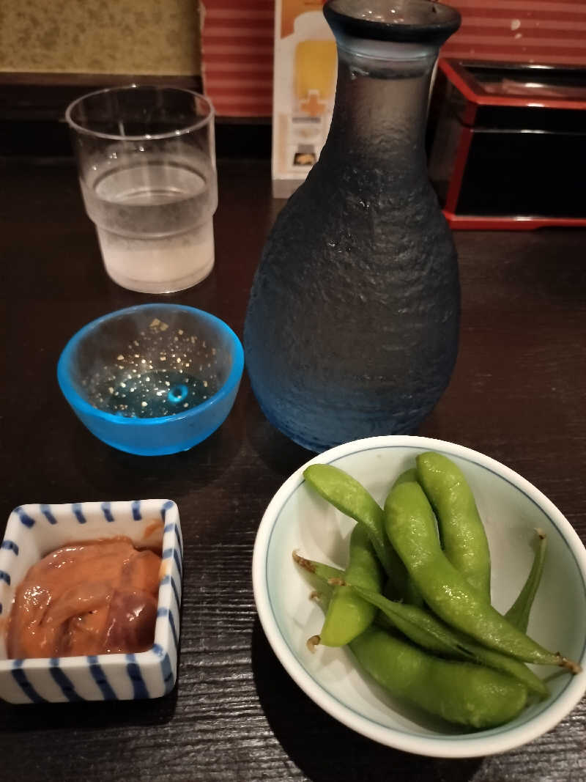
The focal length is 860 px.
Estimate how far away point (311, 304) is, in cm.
26.9
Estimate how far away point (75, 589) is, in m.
0.26
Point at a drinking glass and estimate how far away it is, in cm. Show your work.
Pixel: (149, 183)
Edges: (131, 84), (168, 291)
Size in the image = √((168 − 131)² + (291 − 84)²) = 210 px
True size ≈ 9.4 cm
Distance from the camera = focal length × true size ÷ size in the image = 860 × 9.4 ÷ 210 = 38.5 cm
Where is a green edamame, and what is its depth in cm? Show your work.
Pixel: (429, 629)
Edges: (293, 557), (549, 690)
Size in the image = √((549 − 293)² + (690 − 557)²) = 288 px
True size ≈ 7.8 cm
Distance from the camera = focal length × true size ÷ size in the image = 860 × 7.8 ÷ 288 = 23.3 cm
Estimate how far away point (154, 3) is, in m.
0.45
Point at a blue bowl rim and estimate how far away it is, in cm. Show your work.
Pixel: (159, 419)
Edges: (57, 378), (243, 357)
Size in the image = √((243 − 57)² + (378 − 357)²) = 187 px
True size ≈ 6.4 cm
Distance from the camera = focal length × true size ÷ size in the image = 860 × 6.4 ÷ 187 = 29.4 cm
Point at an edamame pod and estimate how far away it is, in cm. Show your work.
Pixel: (452, 583)
Edges: (384, 504), (572, 672)
Size in the image = √((572 − 384)² + (672 − 504)²) = 252 px
True size ≈ 6.9 cm
Distance from the camera = focal length × true size ÷ size in the image = 860 × 6.9 ÷ 252 = 23.5 cm
